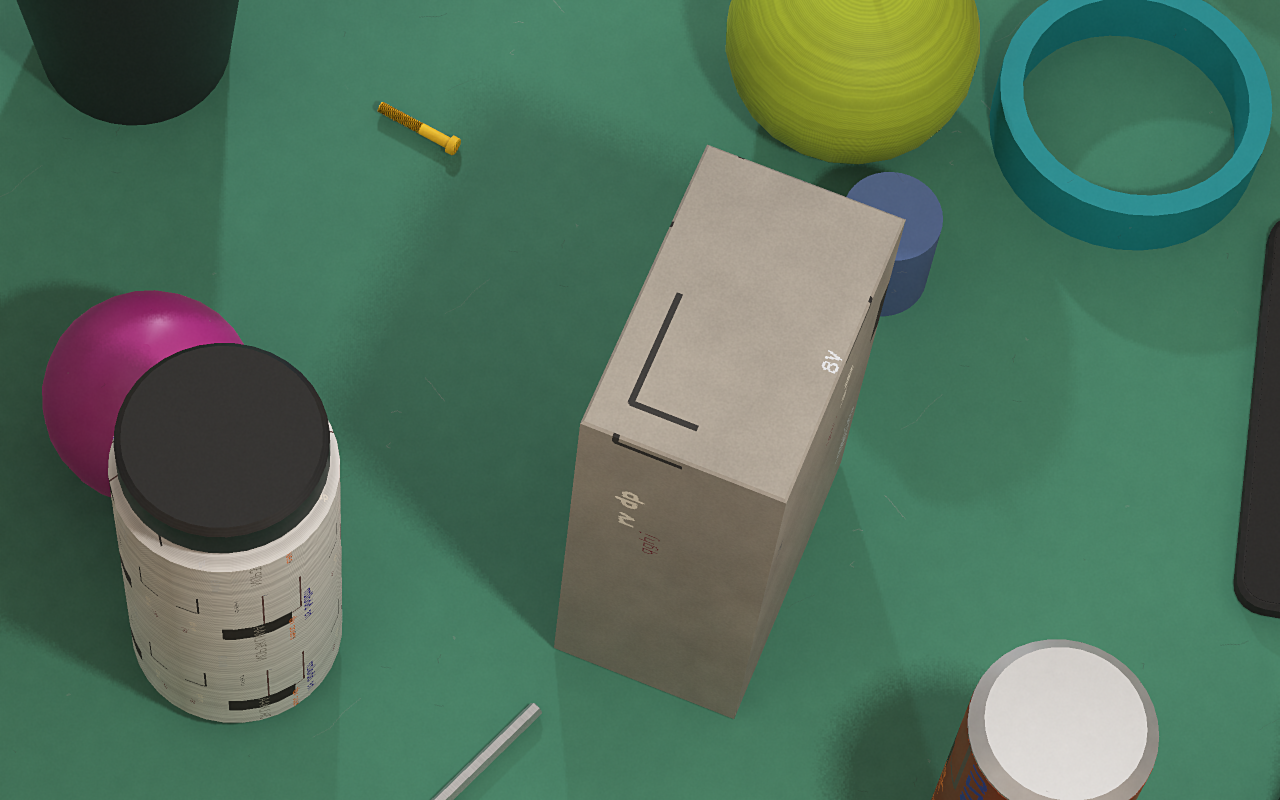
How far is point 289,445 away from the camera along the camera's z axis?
3.409 feet

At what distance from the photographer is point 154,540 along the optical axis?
3.423ft

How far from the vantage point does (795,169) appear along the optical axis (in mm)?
1252

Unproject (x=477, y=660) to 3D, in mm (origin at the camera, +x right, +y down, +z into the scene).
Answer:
(-51, 81, 1167)

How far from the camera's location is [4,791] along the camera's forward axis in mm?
1138

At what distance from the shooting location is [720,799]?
1152 millimetres

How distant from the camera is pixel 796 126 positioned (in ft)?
3.972

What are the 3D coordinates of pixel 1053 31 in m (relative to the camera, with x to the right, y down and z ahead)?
(0.139, -0.124, 1.263)

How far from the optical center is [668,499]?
1.045m

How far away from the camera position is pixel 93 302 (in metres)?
1.213

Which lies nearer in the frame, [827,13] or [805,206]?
[805,206]

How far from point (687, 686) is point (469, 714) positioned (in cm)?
6.8

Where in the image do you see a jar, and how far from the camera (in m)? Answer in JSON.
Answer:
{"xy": [229, 531], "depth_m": 1.028}

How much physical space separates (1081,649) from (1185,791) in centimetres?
14.5

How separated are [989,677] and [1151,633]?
0.547 feet

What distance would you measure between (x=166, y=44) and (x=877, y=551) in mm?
277

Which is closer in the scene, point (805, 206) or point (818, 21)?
point (805, 206)

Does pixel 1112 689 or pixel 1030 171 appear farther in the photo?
pixel 1030 171
